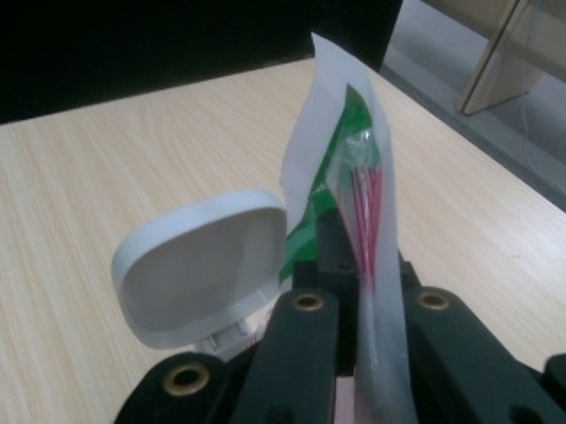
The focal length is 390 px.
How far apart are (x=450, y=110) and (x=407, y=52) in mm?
542

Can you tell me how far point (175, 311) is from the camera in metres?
0.163

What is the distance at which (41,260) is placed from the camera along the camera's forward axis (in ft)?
1.049

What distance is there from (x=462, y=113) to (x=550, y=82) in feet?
2.574

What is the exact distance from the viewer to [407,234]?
37.2 centimetres

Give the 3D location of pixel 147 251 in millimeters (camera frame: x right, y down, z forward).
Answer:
(-43, 13, 126)

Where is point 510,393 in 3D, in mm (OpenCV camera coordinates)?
(30, 24, 48)

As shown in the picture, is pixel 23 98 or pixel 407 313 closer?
pixel 407 313

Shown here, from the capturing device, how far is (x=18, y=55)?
0.552 m

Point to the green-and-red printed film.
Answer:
(352,177)

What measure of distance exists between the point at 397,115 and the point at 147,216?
338 mm

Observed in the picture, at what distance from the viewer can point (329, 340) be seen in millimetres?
61

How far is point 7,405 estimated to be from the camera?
0.252 metres

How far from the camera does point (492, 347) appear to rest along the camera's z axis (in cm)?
5.6

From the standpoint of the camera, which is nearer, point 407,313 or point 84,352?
point 407,313

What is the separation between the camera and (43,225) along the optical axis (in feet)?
1.124

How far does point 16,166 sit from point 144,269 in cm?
33.1

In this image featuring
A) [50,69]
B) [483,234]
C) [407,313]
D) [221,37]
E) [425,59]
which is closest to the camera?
[407,313]
